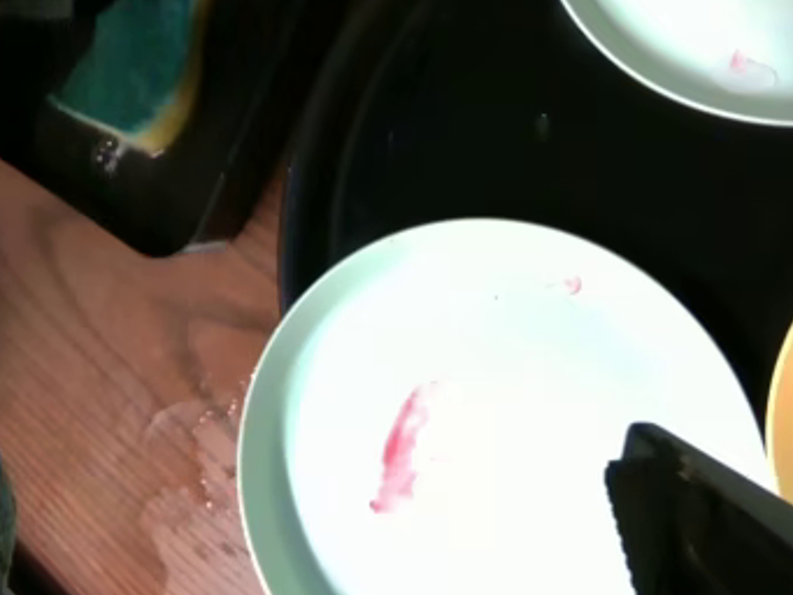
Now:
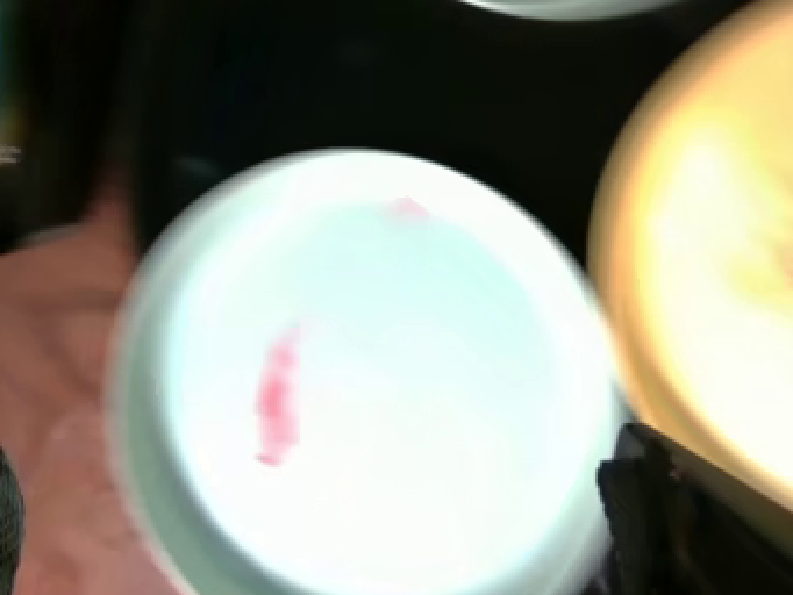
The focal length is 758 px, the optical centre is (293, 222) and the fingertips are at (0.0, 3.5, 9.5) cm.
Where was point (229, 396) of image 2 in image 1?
[352, 437]
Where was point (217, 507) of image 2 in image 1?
[319, 542]
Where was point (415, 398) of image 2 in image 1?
[542, 478]
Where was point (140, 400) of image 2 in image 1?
[263, 427]
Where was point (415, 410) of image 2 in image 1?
[540, 490]
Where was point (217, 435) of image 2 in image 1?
[333, 473]
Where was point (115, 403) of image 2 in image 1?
[242, 422]
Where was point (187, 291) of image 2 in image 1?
[326, 325]
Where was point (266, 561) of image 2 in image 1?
out of view
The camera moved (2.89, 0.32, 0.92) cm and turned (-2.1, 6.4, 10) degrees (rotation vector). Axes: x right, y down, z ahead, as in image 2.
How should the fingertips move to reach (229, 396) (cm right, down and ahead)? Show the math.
In image 1: (352, 437)
Lens distortion: small
Without the rotation = (352, 437) rotated by (2.1, -6.4, -10) degrees = (301, 400)
Parallax in x = 301 - 229 = 72 px
Pixels from centre = 301 - 293 = 8 px
Depth = (focal length * move right - pixels from centre * move ahead) / parallax = (758 * 2.89 - 8 * 0.92) / 72 = (2190.62 - 7.36) / 72 = 2183.26 / 72 = 30.3 cm
Right of the camera = (x - centre x) * depth / focal length = (229 - 293) * 30.3 / 758 = -2.6 cm
Down from the camera = (y - centre y) * depth / focal length = (396 - 222) * 30.3 / 758 = 7.0 cm
Offset = (right, down, depth) - fingertips = (-2.6, 7.0, 30.3) - (0.0, 3.5, 9.5) = (-2.6, 3.5, 20.8) cm
Between the fingers? no
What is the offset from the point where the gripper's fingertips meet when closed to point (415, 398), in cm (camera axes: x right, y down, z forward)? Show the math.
In image 1: (542, 478)
Lens distortion: small
Without the rotation = (542, 478) rotated by (2.1, -6.4, -10) degrees = (486, 402)
Parallax in x = 486 - 415 = 71 px
Pixels from centre = 486 - 293 = 193 px
Depth = (focal length * move right - pixels from centre * move ahead) / parallax = (758 * 2.89 - 193 * 0.92) / 71 = (2190.62 - 177.56) / 71 = 2013.06 / 71 = 28.4 cm
Right of the camera = (x - centre x) * depth / focal length = (415 - 293) * 28.4 / 758 = 4.6 cm
Down from the camera = (y - centre y) * depth / focal length = (398 - 222) * 28.4 / 758 = 6.6 cm
Offset = (right, down, depth) - fingertips = (4.6, 6.6, 28.4) - (0.0, 3.5, 9.5) = (4.6, 3.1, 18.9) cm
Between the fingers? no
